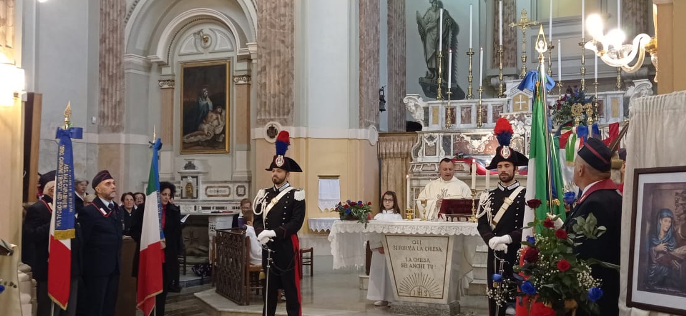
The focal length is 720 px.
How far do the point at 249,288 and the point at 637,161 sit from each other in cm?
653

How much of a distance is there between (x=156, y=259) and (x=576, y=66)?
12.4m

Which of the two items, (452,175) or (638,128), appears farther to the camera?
(452,175)

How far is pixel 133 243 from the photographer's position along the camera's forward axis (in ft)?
28.9

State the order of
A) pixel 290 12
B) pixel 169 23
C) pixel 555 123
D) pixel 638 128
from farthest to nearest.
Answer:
pixel 169 23
pixel 290 12
pixel 555 123
pixel 638 128

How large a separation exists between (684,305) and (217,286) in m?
7.99

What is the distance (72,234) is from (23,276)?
622mm

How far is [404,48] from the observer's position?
16.7 m

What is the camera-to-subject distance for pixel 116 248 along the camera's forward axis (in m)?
7.62

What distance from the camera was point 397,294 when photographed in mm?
8369

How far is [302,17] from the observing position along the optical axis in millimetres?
13610

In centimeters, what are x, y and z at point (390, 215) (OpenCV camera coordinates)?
(62, 76, 951)

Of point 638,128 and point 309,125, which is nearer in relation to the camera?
point 638,128

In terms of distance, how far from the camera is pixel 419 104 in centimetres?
1354

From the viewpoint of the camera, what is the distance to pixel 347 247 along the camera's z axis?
8984mm

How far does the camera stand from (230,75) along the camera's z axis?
51.0 ft

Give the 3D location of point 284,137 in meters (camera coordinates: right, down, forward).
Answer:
(-0.62, -0.22, 7.76)

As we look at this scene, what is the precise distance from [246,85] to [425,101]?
3.85 meters

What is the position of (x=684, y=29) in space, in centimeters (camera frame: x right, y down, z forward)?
(224, -84, 466)

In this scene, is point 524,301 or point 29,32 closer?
point 524,301

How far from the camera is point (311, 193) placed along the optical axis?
13.6 m

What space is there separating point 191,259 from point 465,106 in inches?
236

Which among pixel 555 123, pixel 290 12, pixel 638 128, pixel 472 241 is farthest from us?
pixel 290 12
